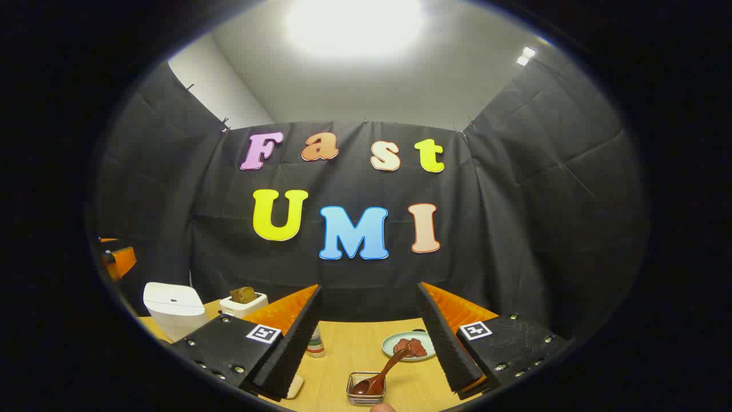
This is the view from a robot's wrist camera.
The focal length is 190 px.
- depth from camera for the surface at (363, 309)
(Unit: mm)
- 828 mm
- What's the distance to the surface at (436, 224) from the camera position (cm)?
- 98.8 cm
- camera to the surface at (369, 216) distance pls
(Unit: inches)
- 38.9 in
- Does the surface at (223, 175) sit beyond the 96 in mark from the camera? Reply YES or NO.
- NO
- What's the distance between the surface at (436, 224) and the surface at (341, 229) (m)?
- 0.526 m
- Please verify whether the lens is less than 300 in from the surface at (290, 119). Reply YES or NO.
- YES
